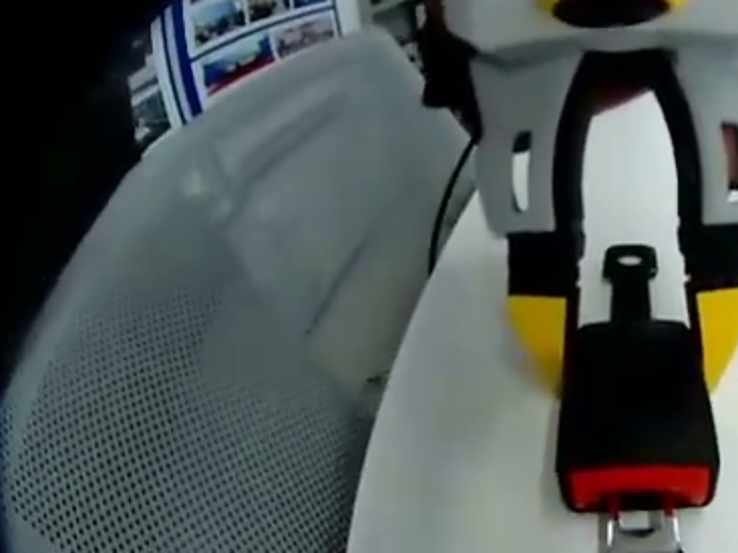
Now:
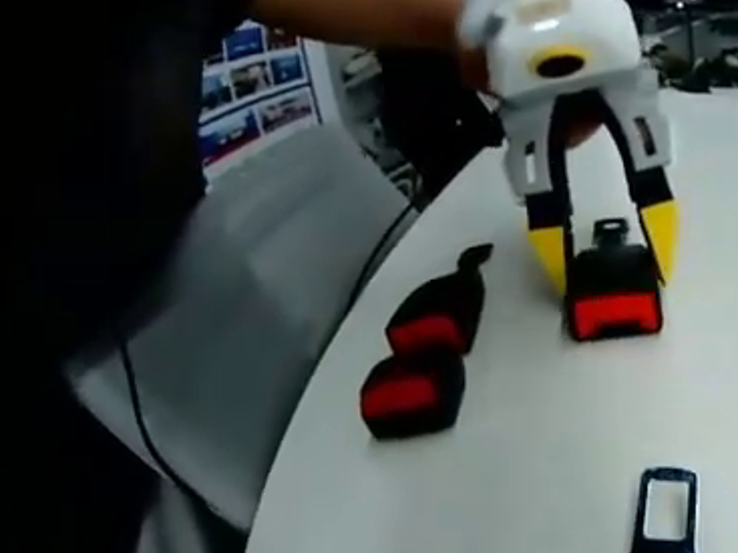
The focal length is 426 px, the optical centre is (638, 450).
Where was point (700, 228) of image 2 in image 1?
out of view
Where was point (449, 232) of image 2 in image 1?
hidden
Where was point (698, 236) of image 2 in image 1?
out of view
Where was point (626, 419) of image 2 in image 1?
out of view
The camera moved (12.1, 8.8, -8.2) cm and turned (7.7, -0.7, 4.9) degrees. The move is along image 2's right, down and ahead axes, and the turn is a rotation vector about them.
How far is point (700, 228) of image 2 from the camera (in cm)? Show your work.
Match in image 1: out of view, so can't triangulate
Estimated depth ~ 31.0 cm
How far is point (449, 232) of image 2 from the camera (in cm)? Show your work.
Match in image 1: hidden, so can't triangulate
Estimated depth ~ 36.1 cm
